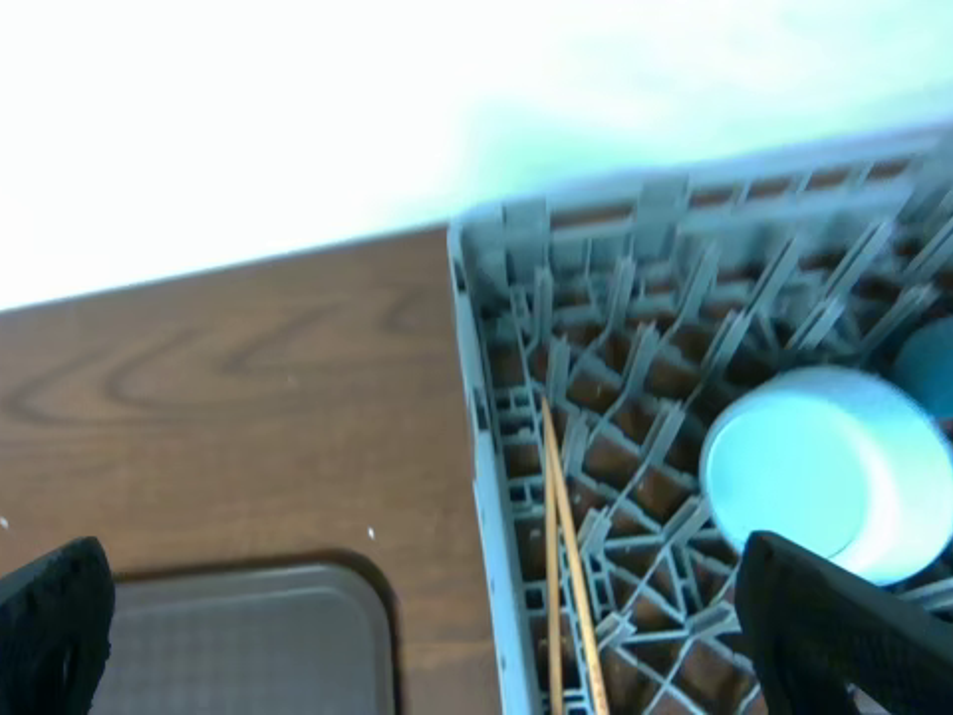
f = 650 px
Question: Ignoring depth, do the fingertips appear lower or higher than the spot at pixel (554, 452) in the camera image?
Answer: Lower

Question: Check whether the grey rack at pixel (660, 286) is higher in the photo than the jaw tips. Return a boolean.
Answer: True

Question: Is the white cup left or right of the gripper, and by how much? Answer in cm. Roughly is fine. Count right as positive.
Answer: +20

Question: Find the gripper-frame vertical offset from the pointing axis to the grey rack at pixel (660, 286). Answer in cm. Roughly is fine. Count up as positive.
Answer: -8

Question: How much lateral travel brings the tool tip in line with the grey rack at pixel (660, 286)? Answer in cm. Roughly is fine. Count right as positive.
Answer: +19

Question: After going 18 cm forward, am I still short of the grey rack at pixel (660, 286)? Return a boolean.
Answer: True

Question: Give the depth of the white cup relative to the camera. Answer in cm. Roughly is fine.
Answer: 31

